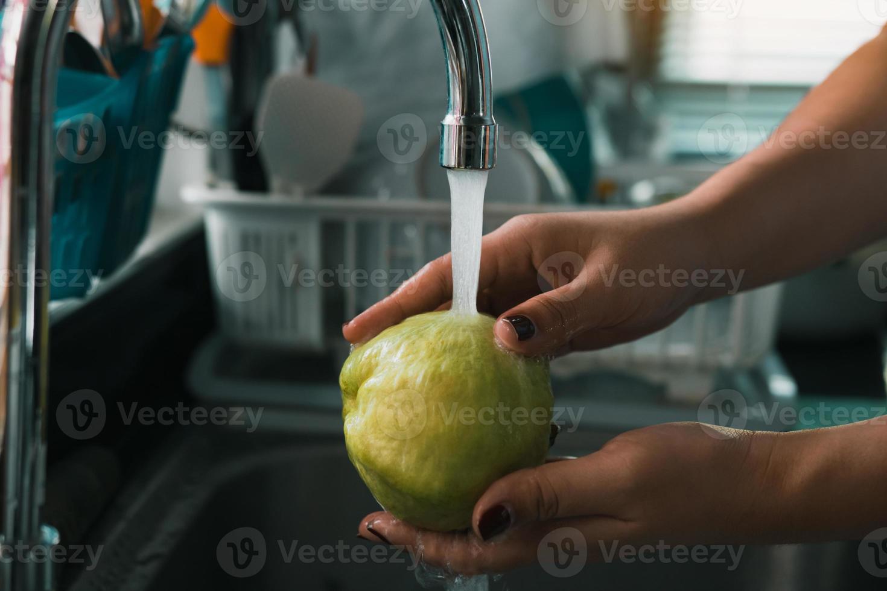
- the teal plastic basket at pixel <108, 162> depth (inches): 28
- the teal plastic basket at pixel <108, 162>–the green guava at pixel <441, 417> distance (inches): 11
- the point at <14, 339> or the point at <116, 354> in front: point at <14, 339>
